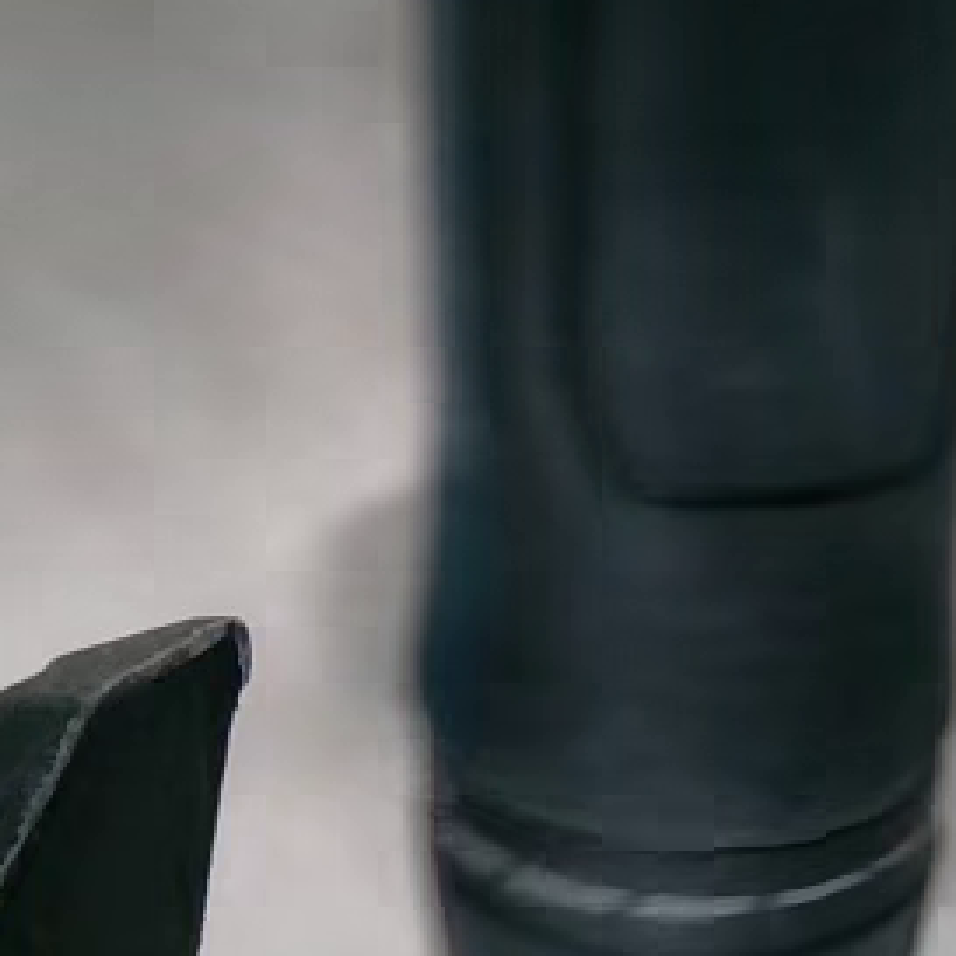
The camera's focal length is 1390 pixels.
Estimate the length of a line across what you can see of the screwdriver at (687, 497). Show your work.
Real size ≈ 3.3 cm
Endpoints: (439, 497), (954, 497)
Size in pixels = 954 - 439 = 515 px
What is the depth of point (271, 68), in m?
0.098
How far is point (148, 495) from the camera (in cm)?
11.2
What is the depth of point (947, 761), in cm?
10.8
